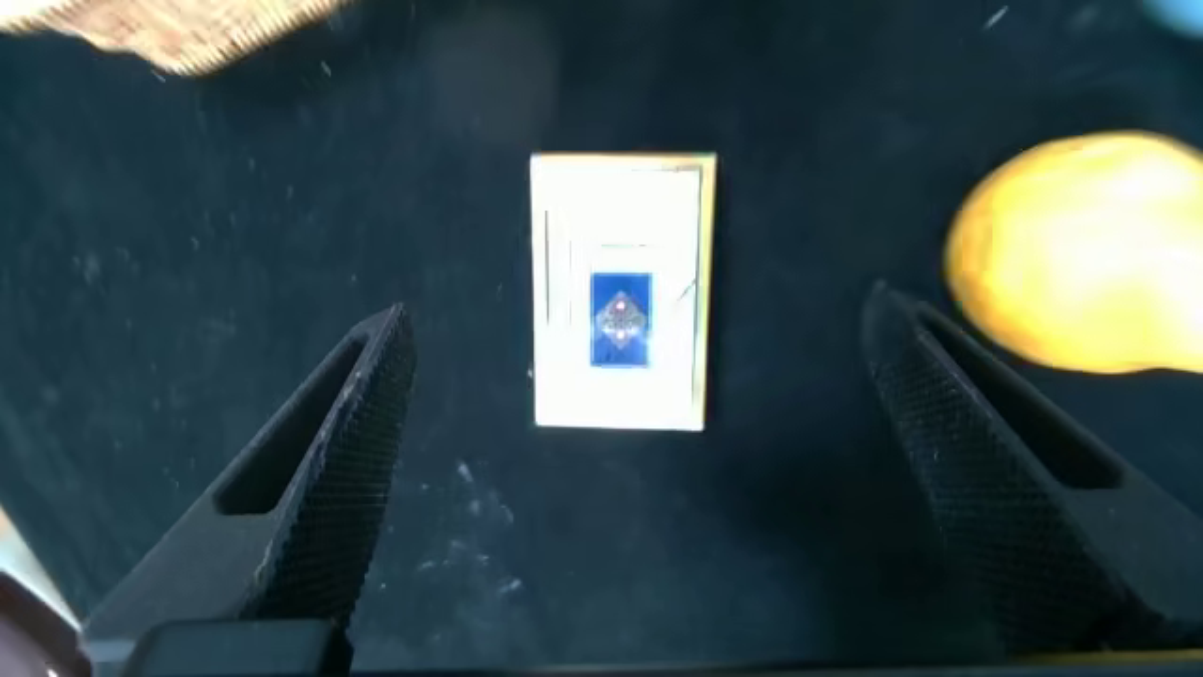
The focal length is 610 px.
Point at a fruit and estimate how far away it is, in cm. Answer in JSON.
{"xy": [1079, 254], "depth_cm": 16.2}
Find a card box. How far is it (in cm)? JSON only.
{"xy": [621, 292], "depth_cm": 21.0}
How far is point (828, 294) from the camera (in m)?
0.22
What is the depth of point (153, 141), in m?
0.23
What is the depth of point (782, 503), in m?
0.24
